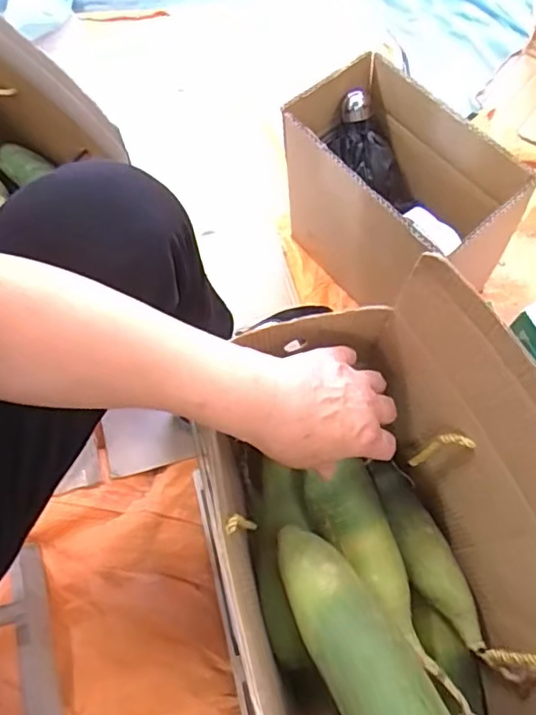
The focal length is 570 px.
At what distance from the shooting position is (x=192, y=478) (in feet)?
2.37

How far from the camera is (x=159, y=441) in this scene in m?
0.74

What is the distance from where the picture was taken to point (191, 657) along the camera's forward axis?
2.167ft

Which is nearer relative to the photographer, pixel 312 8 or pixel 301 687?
pixel 301 687

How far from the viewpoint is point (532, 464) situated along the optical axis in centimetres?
34.5

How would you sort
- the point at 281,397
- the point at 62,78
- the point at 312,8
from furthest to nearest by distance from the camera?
1. the point at 312,8
2. the point at 62,78
3. the point at 281,397

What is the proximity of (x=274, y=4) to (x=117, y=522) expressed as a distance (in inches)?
42.74

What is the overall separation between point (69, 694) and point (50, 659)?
1.69 inches

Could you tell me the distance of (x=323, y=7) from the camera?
1.17m

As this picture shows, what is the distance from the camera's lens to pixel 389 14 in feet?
3.56

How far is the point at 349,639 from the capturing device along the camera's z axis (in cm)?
39.2

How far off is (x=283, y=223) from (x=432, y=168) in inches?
9.91

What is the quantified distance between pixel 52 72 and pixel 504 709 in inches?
26.22

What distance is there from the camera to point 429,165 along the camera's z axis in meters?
0.70

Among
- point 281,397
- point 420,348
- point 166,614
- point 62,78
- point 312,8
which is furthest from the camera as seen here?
point 312,8

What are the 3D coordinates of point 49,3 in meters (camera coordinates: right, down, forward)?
(-0.400, -0.646, 1.011)

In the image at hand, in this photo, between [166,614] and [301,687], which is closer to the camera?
[301,687]

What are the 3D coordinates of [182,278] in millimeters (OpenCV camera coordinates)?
(-59, -55, 393)

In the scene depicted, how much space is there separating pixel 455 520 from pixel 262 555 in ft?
0.54

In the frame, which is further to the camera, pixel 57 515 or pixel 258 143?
pixel 258 143

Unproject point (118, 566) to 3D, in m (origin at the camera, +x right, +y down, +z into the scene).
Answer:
(-0.174, 0.242, 0.695)

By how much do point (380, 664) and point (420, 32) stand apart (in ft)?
3.48

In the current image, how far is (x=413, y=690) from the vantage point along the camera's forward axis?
0.36 metres
